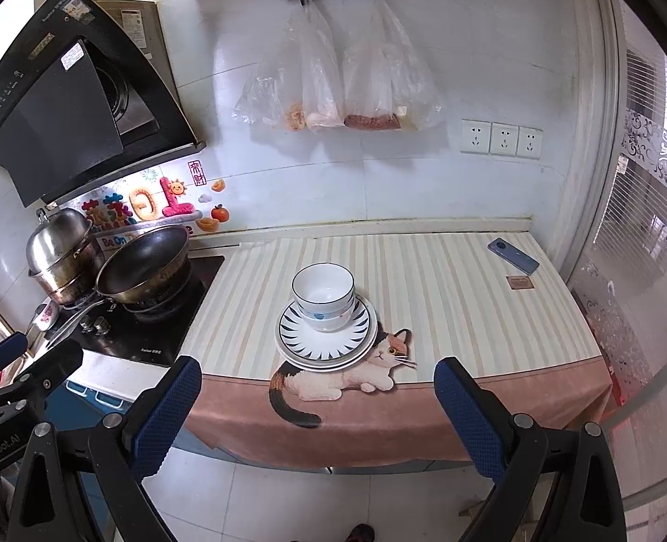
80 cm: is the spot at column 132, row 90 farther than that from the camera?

no

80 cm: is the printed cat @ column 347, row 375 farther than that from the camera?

no

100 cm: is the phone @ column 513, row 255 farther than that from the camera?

no

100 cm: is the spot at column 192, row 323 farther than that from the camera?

no

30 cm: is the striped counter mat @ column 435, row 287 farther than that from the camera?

yes

